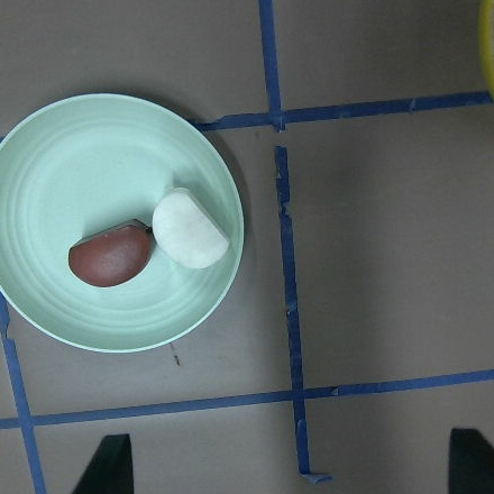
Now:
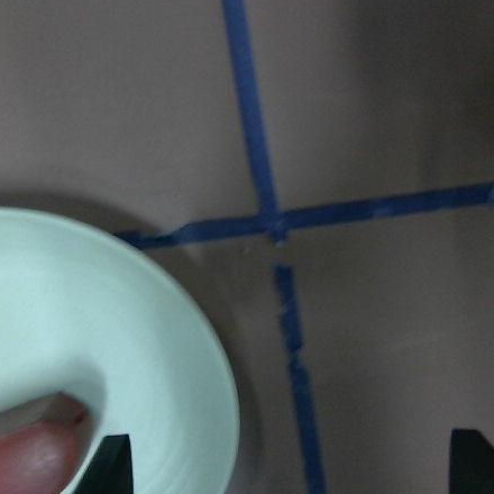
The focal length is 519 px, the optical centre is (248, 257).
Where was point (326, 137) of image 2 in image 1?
[313, 65]
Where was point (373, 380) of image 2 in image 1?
[332, 225]
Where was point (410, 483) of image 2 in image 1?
[352, 296]
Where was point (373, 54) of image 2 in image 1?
[345, 15]
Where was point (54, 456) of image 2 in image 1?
[135, 249]
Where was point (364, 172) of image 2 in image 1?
[335, 89]
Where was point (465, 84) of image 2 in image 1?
[399, 38]
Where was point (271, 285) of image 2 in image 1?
[273, 159]
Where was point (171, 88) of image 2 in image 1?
[220, 27]
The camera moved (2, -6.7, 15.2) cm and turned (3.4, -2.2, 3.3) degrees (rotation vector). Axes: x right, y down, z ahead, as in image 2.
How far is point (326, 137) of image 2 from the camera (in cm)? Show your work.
Same point in image 1: (313, 65)
Lens distortion: small
Without the rotation = (313, 65) rotated by (-3.4, 2.2, -3.3) degrees = (322, 95)
Parallax in y = 95 - 137 = -42 px
Pixels from centre = 95 - 257 = -162 px
Depth = (focal length * move down - pixels from centre * move ahead) / parallax = (519 * (-6.7) - (-162) * 15.2) / (-42) = (-3477.3 - (-2462.4)) / (-42) = -1014.9 / (-42) = 24.2 cm
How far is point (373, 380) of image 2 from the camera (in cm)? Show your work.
Same point in image 1: (332, 225)
Lens distortion: small
Without the rotation = (332, 225) rotated by (-3.4, 2.2, -3.3) degrees = (351, 250)
Parallax in y = 250 - 380 = -130 px
Pixels from centre = 250 - 257 = -7 px
Depth = (focal length * move down - pixels from centre * move ahead) / parallax = (519 * (-6.7) - (-7) * 15.2) / (-130) = (-3477.3 - (-106.4)) / (-130) = -3370.9 / (-130) = 25.9 cm
